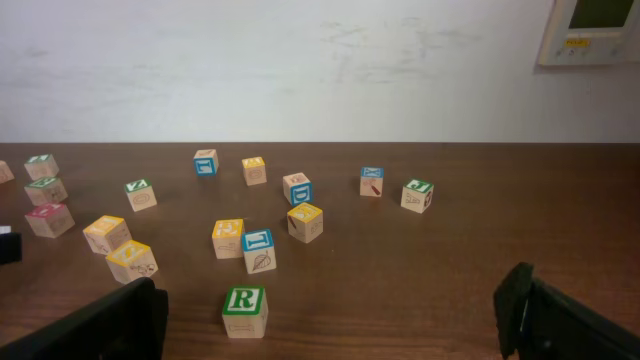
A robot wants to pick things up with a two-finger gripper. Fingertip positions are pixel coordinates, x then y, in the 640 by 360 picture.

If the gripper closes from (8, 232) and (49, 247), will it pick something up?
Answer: No

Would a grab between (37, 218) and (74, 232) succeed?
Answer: Yes

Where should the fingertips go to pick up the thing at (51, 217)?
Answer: [[23, 237], [81, 215]]

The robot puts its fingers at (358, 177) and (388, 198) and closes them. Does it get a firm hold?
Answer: Yes

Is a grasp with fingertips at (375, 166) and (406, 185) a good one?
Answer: No

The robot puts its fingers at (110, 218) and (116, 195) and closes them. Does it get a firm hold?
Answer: No

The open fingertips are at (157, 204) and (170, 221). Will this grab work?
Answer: No

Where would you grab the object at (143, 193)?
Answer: [[112, 205], [172, 195]]

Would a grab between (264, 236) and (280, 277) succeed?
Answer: Yes

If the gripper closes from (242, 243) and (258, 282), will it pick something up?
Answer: No

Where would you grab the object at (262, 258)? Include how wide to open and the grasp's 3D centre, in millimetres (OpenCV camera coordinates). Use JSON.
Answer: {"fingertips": [[234, 272], [280, 245]], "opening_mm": 59, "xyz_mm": [-62, 84, 343]}

